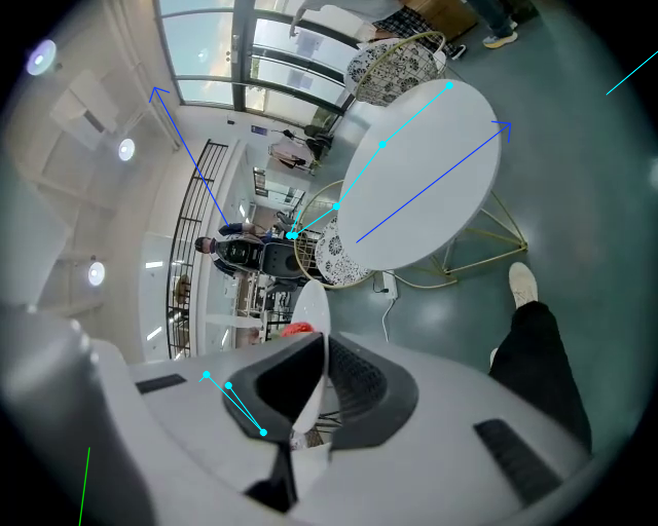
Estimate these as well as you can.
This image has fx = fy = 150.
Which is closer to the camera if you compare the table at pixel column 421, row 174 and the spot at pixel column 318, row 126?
the table at pixel column 421, row 174

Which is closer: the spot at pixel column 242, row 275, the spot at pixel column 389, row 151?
the spot at pixel column 389, row 151

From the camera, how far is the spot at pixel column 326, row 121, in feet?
10.5 ft

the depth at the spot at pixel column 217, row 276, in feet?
12.7 ft

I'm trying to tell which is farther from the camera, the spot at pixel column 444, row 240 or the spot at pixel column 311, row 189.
the spot at pixel column 311, row 189

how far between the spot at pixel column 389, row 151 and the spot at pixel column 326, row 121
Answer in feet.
14.1 ft

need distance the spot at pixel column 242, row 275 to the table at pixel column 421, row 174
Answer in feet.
5.3 ft

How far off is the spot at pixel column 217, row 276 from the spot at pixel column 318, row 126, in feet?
16.2 ft

